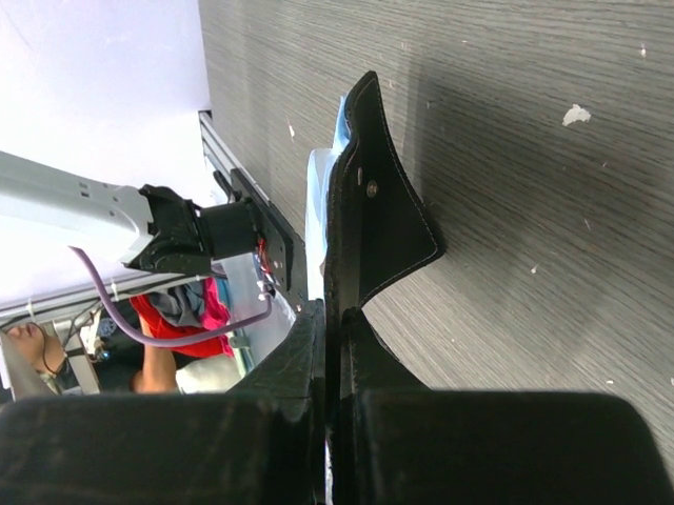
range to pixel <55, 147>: 68.8 cm
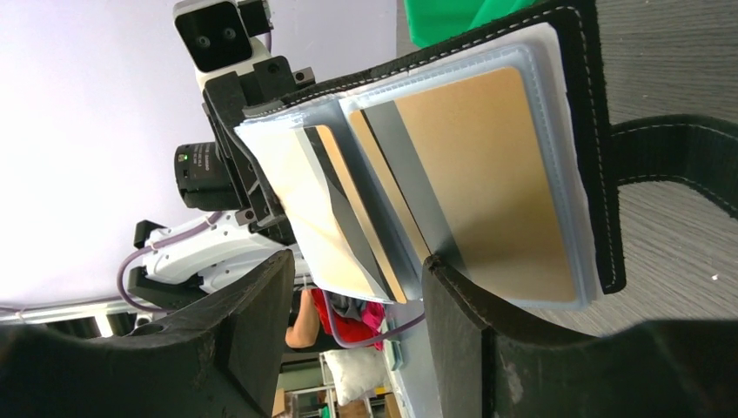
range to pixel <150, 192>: 74.9 cm
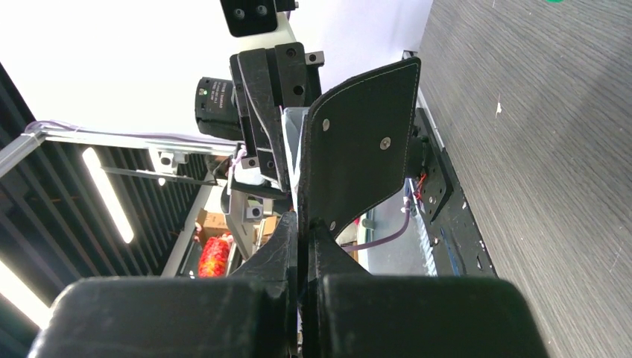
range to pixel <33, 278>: 235.1 cm
